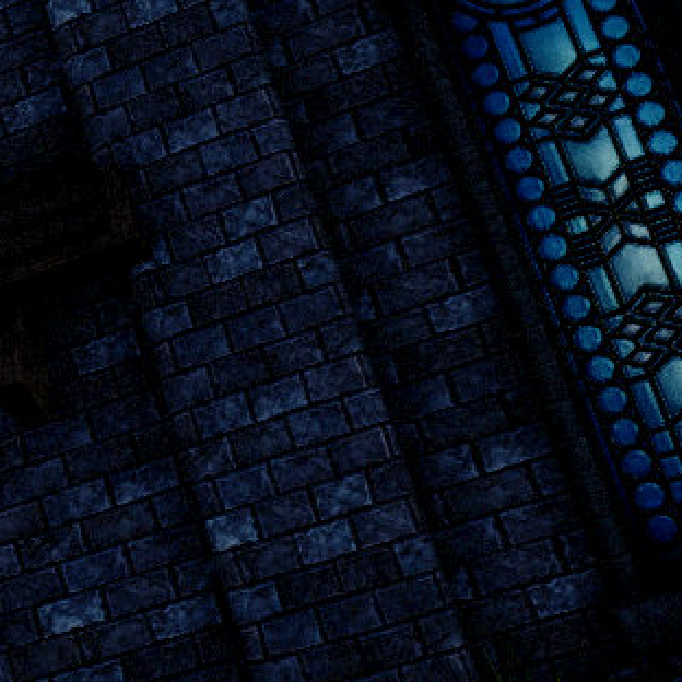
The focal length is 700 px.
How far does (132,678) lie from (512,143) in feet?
11.4

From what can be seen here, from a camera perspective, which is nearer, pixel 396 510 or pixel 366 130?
pixel 396 510

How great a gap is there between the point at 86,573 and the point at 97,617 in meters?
0.24

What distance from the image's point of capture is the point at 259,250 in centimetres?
365

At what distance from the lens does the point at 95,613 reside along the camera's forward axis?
134 inches

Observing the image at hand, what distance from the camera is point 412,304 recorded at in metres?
3.86

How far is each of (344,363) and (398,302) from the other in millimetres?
512

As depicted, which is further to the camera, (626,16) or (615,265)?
(626,16)

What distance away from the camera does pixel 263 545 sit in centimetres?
334

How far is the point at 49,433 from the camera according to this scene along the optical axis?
3.60 m

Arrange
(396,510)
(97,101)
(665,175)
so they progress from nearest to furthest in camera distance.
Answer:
(396,510) → (97,101) → (665,175)

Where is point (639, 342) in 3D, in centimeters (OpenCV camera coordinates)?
(145, 4, 390)

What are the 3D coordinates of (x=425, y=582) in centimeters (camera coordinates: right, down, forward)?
(39, 116, 335)

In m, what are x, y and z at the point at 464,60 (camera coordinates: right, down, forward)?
(0.61, -1.47, 4.18)

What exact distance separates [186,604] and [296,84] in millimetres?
2889

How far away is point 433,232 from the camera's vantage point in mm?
3945

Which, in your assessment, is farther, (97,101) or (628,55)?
(628,55)

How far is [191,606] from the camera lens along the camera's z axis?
3.45 m

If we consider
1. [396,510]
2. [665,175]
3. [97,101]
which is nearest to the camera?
[396,510]

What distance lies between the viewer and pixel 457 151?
394cm

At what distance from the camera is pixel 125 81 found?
12.5 ft

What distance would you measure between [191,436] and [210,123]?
1.65 m

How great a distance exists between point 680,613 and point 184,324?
2.69 meters
